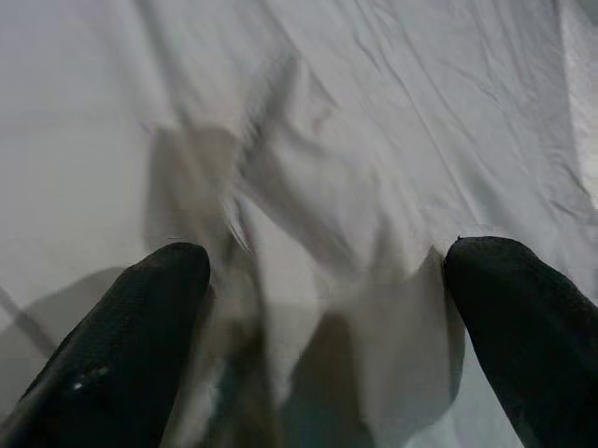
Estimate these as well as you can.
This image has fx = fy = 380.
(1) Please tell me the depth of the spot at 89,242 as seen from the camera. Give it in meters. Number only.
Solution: 0.105
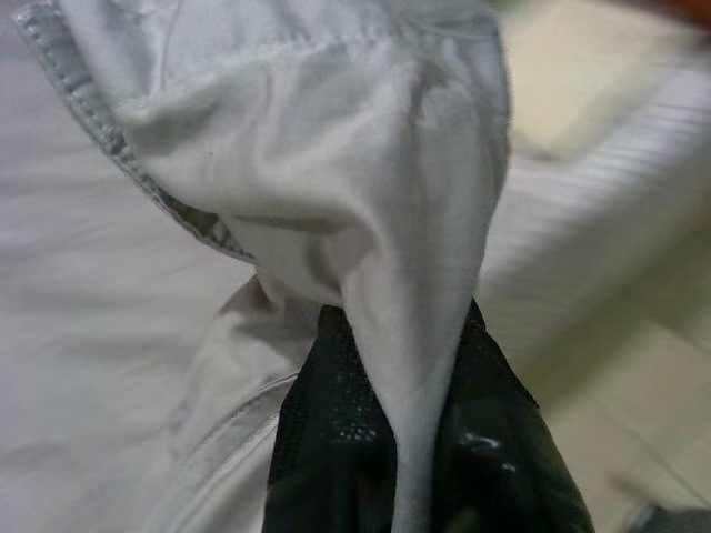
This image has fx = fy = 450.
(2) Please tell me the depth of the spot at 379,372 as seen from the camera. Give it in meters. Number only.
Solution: 0.059
